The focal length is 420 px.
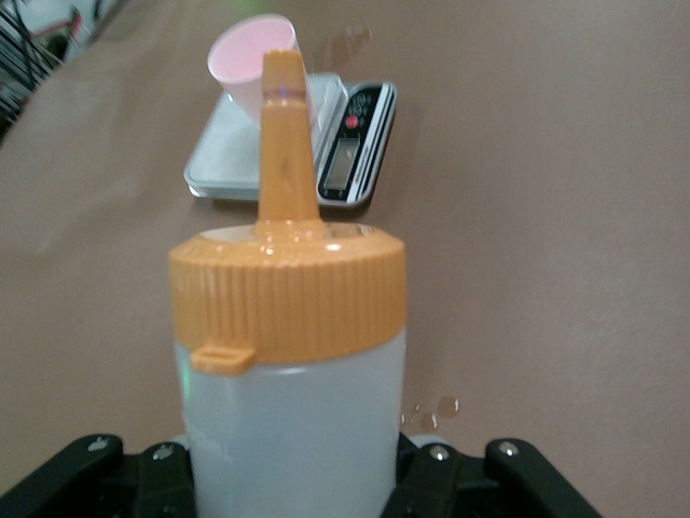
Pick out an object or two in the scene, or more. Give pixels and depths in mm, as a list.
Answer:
- bottle [289, 378]: 70 mm
- cup [246, 62]: 343 mm

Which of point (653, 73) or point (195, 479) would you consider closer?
point (195, 479)

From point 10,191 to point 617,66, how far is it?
2.462ft

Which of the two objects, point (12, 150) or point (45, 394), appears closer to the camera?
point (45, 394)

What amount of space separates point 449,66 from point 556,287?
10.37 inches

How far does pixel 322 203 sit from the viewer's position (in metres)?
0.378

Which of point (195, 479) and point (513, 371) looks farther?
point (513, 371)

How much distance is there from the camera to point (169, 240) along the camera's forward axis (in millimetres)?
444

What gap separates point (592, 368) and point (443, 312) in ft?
0.345

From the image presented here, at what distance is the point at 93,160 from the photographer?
55.3cm

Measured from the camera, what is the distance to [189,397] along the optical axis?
77 millimetres

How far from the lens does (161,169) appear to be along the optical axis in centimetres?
50.1

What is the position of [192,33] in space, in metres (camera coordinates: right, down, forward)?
(-0.233, -0.341, 0.621)

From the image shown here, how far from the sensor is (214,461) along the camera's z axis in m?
0.080

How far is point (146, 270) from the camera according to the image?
1.427ft

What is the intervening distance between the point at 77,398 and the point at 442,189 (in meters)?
0.391

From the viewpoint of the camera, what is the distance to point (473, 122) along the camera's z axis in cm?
39.3

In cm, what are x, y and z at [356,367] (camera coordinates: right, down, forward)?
(0.2, 1.9, 7.5)
